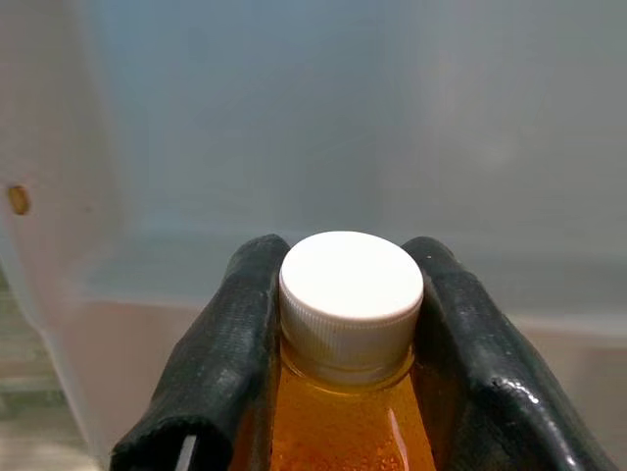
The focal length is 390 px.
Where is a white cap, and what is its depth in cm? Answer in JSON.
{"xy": [351, 287], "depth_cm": 7.3}
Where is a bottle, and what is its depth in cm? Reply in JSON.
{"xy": [347, 414], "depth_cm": 7.7}
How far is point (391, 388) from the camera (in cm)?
7.5
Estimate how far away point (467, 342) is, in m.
0.06
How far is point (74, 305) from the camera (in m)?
0.22
